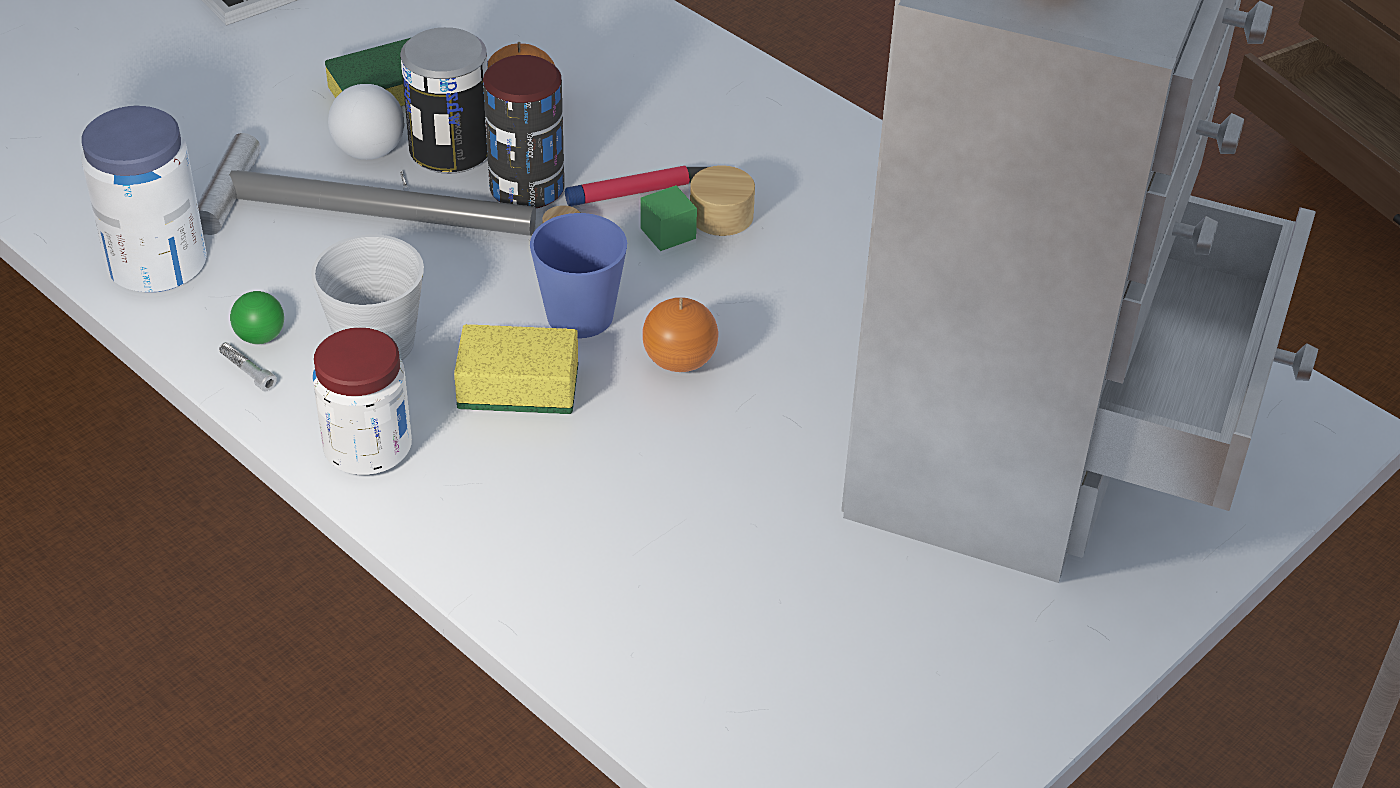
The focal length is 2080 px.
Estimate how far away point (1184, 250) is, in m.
1.613
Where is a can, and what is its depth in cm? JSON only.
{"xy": [445, 99], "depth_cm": 178.2}
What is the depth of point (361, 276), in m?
1.677
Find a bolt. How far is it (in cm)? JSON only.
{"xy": [249, 367], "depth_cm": 164.2}
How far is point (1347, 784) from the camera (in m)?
2.214
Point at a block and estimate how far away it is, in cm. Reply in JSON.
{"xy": [668, 218], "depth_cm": 175.3}
